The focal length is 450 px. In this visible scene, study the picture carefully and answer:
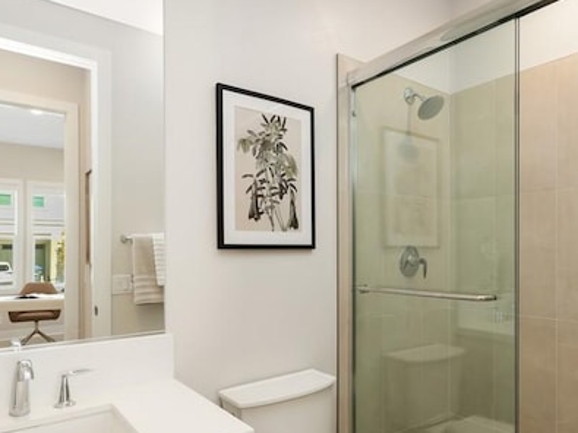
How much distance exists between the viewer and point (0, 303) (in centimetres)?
123

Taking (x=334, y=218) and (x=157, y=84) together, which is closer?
(x=157, y=84)

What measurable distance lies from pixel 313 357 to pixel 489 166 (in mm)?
1003

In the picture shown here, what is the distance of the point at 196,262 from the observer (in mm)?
1522

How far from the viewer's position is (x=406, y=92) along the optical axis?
71.1 inches

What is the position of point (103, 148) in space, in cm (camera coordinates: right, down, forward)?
(-56, -20, 141)

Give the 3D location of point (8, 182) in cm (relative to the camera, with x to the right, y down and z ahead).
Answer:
(-76, -9, 127)

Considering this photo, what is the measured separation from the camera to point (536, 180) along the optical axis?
2.04 meters

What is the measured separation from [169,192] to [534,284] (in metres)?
1.66

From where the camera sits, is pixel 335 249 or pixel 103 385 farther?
pixel 335 249

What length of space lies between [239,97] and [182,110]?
0.22 metres

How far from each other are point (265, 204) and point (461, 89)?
0.81 metres

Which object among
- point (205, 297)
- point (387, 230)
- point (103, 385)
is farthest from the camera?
point (387, 230)

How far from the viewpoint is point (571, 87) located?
1.96m

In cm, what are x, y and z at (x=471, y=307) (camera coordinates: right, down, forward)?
(65, 33, 155)

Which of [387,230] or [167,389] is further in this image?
[387,230]

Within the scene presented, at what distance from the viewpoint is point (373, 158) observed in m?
1.91

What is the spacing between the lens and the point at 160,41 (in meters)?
1.49

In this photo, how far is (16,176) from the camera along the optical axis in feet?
4.20

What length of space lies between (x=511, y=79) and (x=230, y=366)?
1341mm

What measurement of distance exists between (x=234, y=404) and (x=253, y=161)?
33.5 inches

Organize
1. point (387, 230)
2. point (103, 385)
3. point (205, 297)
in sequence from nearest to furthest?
1. point (103, 385)
2. point (205, 297)
3. point (387, 230)

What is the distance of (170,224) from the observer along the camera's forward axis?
4.84ft
